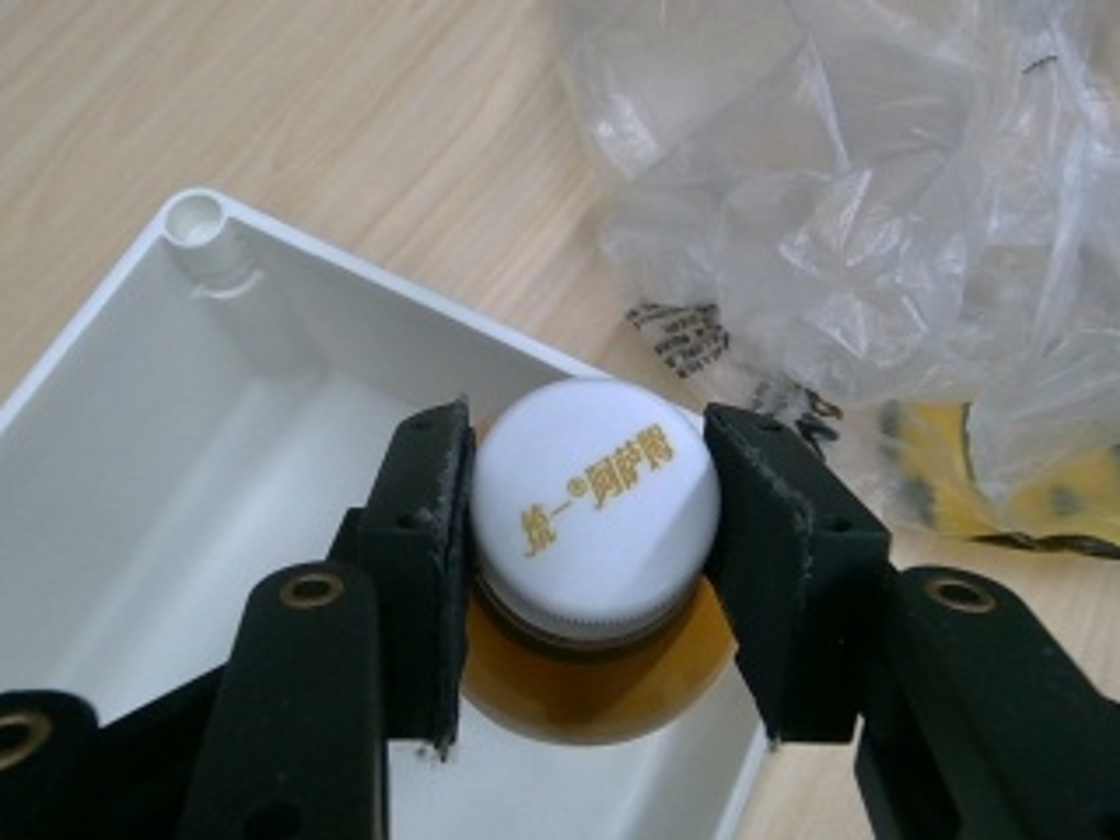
The longest side of the bottle at (x=600, y=638) is approximately 49 mm.
To fit around the bottle at (x=600, y=638), the fingers should spread 26 mm.
